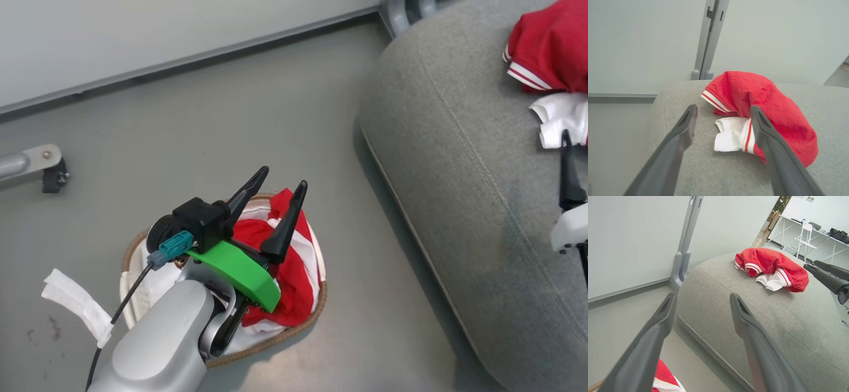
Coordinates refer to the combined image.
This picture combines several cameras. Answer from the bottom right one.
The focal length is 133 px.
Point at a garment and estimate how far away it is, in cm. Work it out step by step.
Pixel: (769, 266)
Edge pixels: (742, 251), (804, 289)
Size in pixels = √((804 - 742)² + (289 - 251)²) = 73 px
Actual size ≈ 21.7 cm
Distance from the camera = focal length · actual size / size in pixels = 133 · 21.7 / 73 = 39.5 cm
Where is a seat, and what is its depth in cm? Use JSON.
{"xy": [717, 323], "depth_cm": 41.3}
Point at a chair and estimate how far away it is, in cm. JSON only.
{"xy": [807, 227], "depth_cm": 258.0}
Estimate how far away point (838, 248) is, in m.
2.720
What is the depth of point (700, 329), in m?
0.470
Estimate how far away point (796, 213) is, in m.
3.234
